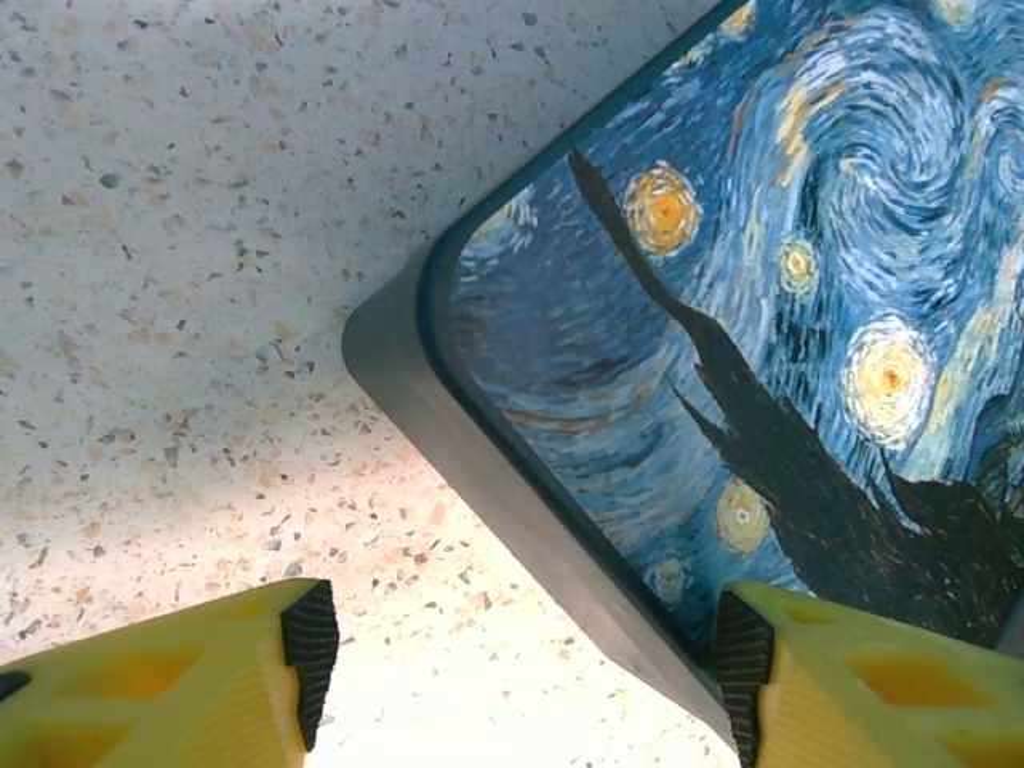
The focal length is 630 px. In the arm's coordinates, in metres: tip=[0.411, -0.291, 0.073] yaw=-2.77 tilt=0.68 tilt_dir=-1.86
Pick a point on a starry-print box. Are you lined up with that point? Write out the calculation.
Starry-print box: at (768, 320)
Where the gripper would land, going straight down: (408, 537)
Gap right in the picture ~ 0.035 m
Gap up in the picture ~ 0.044 m
Picture right, in the arm's axes = (cos(yaw), sin(yaw)) = (cos(-2.77), sin(-2.77)) = (-0.932, -0.363)
Picture up, in the arm's axes = (-sin(yaw), cos(yaw)) = (0.363, -0.932)
Move = gap right * picture right + gap up * picture up = 0.035 * (-0.932, -0.363) + 0.044 * (0.363, -0.932) = (-0.017, -0.054) m
Goal = tip + move = (0.411, -0.291) + (-0.017, -0.054) = (0.394, -0.345) m
Distance to move = sqrt((-0.017)**2 + (-0.054)**2) = 0.057 m
Lined up (within 0.02 m)? 0.057 >= 0.02, so no
